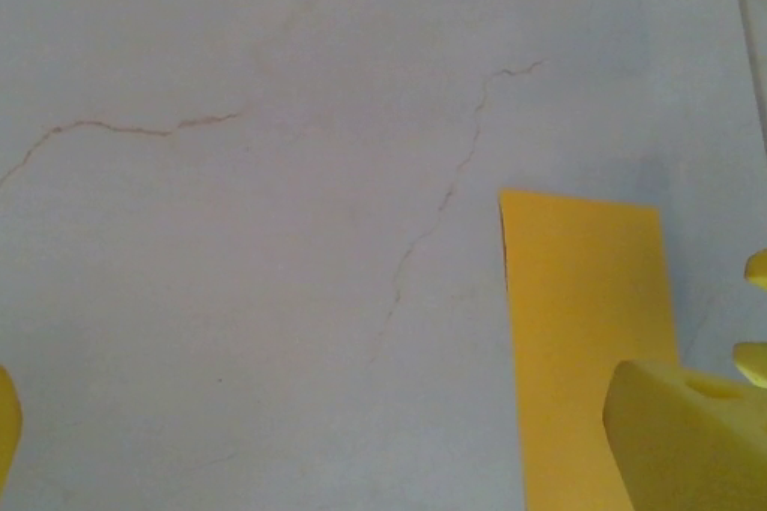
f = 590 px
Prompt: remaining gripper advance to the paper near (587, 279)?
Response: 22.9 cm

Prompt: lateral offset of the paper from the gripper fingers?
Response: 17.4 cm to the right

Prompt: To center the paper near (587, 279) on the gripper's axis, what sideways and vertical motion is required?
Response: 17.4 cm to the right; 14.2 cm down

